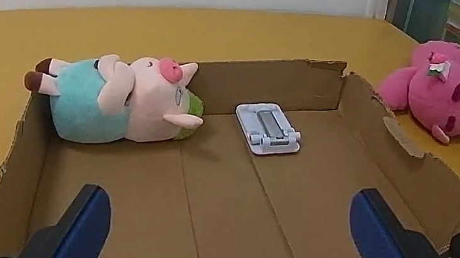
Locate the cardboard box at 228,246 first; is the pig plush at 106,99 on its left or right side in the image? left
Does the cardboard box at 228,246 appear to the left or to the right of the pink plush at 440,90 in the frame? left
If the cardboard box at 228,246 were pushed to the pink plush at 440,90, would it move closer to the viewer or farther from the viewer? farther
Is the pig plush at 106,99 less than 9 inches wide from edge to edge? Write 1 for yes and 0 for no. 1
